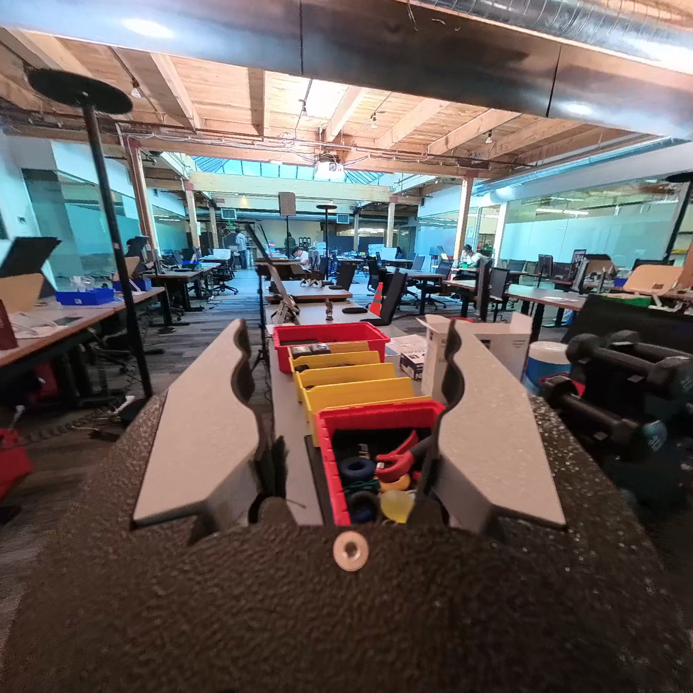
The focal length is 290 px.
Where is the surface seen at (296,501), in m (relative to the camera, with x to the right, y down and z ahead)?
(-0.086, 0.270, 0.515)

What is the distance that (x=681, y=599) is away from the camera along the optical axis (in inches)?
14.54

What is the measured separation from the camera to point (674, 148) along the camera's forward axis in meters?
4.463

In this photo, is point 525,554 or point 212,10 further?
point 212,10

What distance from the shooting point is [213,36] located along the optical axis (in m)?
1.973

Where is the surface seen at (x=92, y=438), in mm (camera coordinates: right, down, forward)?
(-1627, 591, 1900)

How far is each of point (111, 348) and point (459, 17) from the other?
424.9 centimetres

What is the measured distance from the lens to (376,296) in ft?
13.847

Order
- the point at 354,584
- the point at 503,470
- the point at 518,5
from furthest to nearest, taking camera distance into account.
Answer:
the point at 518,5 → the point at 503,470 → the point at 354,584

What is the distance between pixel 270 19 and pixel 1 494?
10.503ft

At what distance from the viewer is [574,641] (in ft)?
0.133

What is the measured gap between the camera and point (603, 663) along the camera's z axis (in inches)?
1.53

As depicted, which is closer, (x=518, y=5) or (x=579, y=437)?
(x=579, y=437)

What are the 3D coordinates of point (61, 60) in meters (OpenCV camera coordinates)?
(-3.469, -3.494, 3.606)

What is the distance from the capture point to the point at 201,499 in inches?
2.39

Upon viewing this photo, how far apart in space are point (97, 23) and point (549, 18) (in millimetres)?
2903

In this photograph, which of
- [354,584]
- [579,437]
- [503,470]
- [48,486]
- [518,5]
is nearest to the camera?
[354,584]

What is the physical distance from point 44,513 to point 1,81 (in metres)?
6.561

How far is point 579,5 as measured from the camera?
192.6 centimetres

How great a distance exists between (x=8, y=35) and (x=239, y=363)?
6.408 meters

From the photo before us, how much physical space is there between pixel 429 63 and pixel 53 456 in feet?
12.228

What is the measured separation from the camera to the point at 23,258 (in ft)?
4.679

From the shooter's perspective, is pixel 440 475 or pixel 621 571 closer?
pixel 621 571
